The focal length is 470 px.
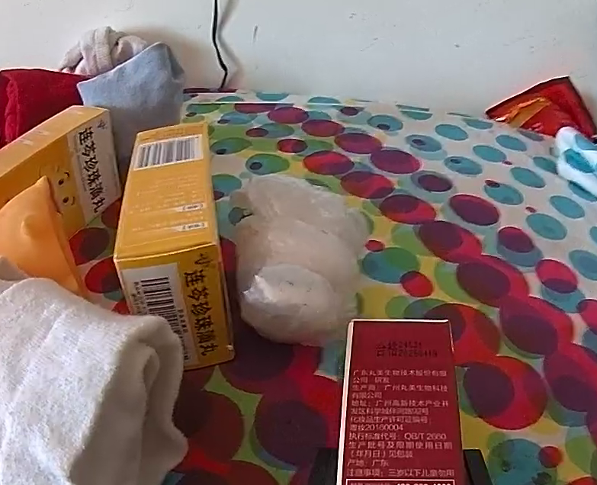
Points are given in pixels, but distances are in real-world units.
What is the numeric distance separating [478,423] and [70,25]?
40.0 cm

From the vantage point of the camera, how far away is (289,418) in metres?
0.139

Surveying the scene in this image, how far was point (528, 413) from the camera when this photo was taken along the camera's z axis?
0.451 feet

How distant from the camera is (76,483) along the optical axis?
8.8cm

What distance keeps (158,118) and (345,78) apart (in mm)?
165

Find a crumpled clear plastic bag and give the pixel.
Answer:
(297, 265)

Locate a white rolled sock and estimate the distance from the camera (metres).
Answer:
[57, 414], 0.090 metres

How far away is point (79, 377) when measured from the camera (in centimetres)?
9.3

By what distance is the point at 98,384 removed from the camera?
0.301 feet

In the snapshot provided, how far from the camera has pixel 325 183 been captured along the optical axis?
0.249m

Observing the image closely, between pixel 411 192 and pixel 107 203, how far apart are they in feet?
0.525

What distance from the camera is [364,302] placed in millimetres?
180

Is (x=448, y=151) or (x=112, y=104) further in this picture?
(x=448, y=151)

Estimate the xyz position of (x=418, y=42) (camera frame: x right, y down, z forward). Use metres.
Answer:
(0.080, -0.153, 0.321)

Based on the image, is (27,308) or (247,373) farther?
(247,373)

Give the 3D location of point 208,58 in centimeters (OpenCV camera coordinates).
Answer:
(-7.5, -14.5, 34.5)

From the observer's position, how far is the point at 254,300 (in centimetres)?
13.4

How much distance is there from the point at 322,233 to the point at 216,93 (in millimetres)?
239

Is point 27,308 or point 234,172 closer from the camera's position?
point 27,308
